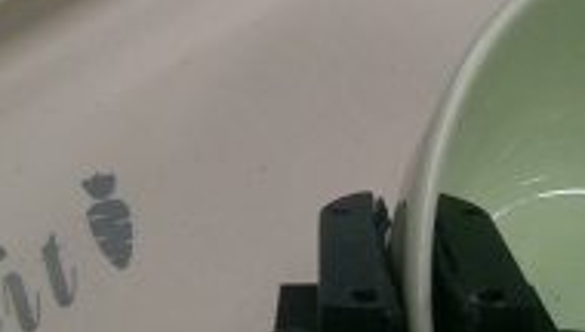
How far does the camera sit from the beige tray @ (140, 72)? Reply in plain English.
From where the picture was taken, the beige tray @ (140, 72) is about 14.8 cm away.
Need to know how much deeper point (500, 204) is than point (518, 305). Reply in plain English.
Compared with point (518, 305), point (500, 204) is farther from the lens by 6.9 cm.
Is point (183, 182) nearer than 20 cm to the camera or not? Write 1 for yes and 0 for no.
1
Point (503, 136) and point (371, 124): which is further from the camera? Reply in plain English.
Comparing how far point (503, 136) and point (371, 124) are from the camera, the farther is point (371, 124).
Camera distance of point (161, 287)? Reply in plain English.
The camera sees point (161, 287) at a depth of 13.2 cm.
Find the distance between point (217, 321) and the camera. Reply in plain English.
As far as I can tell, point (217, 321) is 13.1 cm from the camera.
